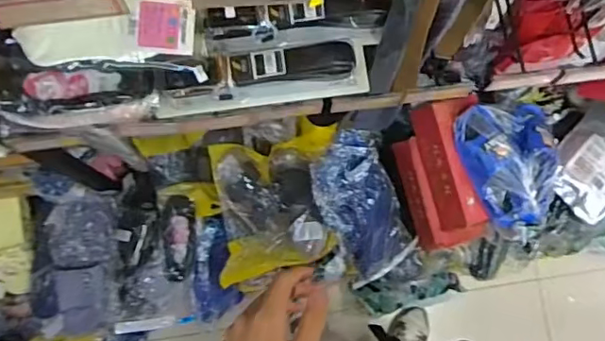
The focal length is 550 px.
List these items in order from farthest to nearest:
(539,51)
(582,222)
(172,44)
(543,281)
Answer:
(543,281), (582,222), (539,51), (172,44)

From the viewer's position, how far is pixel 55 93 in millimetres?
744

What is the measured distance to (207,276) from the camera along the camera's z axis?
4.420 ft

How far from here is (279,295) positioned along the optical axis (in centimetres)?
45.3

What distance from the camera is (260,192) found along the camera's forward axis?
1.21m

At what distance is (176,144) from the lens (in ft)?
3.95

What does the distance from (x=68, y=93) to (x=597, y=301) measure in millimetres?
1615

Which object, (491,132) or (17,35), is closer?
(17,35)

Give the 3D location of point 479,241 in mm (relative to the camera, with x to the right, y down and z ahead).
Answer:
(449, 179, 1370)

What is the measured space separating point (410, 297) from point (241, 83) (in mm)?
949

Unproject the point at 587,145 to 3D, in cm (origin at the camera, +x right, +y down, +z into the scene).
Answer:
(64.2, -5.5, 121.8)

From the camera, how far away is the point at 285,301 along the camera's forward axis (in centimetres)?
45.0

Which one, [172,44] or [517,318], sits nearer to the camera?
[172,44]

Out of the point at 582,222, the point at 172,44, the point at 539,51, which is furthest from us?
the point at 582,222

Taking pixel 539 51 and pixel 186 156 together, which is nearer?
pixel 539 51

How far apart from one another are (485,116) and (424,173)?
181 mm

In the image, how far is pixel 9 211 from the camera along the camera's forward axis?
1.26 m

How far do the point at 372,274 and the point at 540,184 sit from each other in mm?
454

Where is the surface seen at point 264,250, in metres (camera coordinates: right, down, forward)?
(-0.086, 0.185, 1.270)

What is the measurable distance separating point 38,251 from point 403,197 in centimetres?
86.4

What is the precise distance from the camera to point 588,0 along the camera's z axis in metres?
0.76

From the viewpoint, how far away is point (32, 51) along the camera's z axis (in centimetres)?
72.3

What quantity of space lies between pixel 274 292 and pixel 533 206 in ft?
2.77
